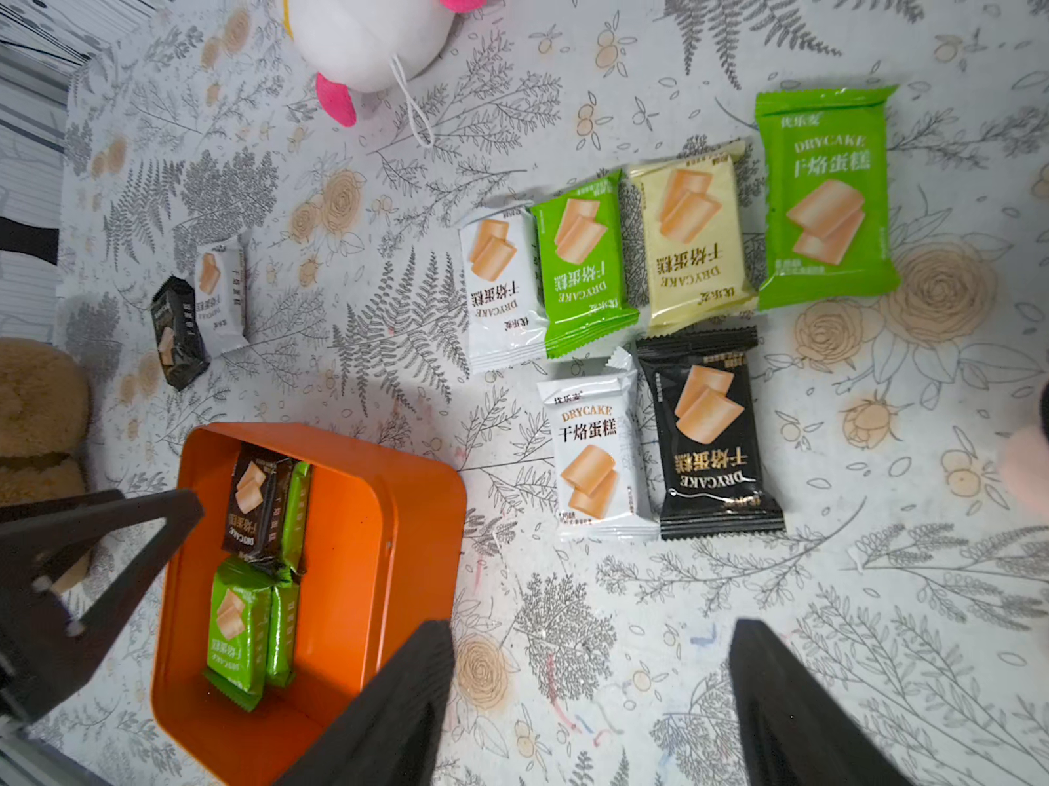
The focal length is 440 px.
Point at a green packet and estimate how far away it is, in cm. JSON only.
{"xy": [822, 129], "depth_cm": 18.1}
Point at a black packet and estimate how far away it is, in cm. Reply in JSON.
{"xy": [717, 500], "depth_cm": 19.3}
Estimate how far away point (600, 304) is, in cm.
21.6
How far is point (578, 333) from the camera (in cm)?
22.4
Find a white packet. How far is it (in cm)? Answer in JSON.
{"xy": [499, 238], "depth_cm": 24.4}
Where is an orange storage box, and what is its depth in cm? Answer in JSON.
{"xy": [385, 498], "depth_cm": 21.6}
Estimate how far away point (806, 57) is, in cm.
20.1
